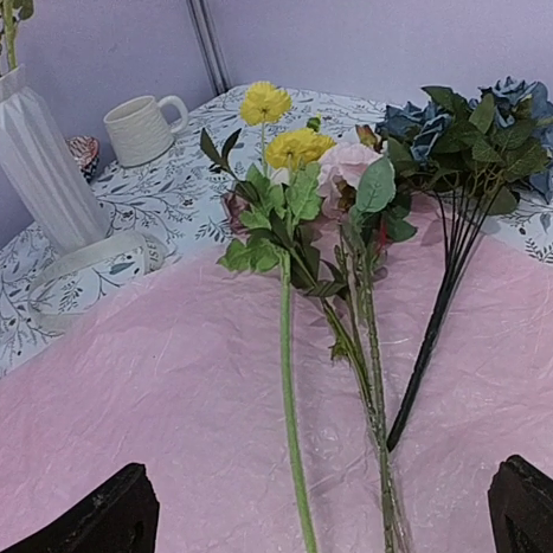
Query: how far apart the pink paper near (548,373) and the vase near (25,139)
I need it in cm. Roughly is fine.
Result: roughly 52 centimeters
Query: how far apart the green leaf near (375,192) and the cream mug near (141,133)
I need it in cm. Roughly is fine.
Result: roughly 41 centimeters
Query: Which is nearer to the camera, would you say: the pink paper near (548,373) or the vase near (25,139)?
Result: The nearer one is the pink paper.
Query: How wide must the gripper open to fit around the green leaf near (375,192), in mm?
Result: It's about 31 millimeters across.
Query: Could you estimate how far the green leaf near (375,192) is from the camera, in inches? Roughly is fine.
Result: Estimated at 13 inches.
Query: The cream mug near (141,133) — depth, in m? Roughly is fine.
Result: I'd say 0.55 meters.
